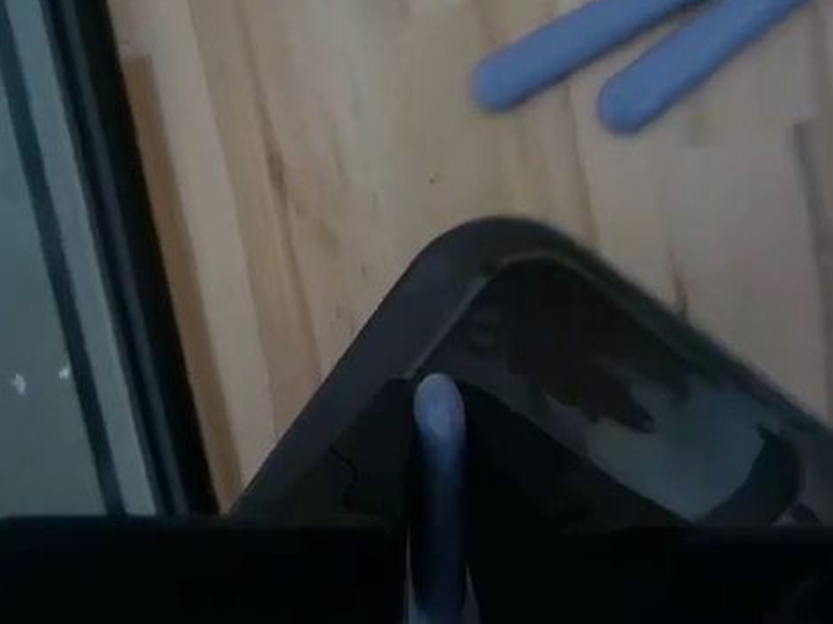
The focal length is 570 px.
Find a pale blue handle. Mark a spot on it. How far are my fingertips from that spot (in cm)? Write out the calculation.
Where the fingertips would meet: at (440, 411), depth ≈ 11.0 cm
Pale blue handle: at (641, 92), depth ≈ 17.7 cm
Forward = object depth − fingertip depth = 17.7 − 11.0 = 6.7 cm
Right of the fingertips ≈ 6.9 cm
Down from the fingertips ≈ -8.7 cm
Straight-line distance = √(forward² + right² + down²) = √(6.7² + 6.9² + (-8.7)²) = 13.0 cm
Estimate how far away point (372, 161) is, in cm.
21.7
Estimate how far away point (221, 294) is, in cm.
24.7
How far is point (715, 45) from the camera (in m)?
0.167
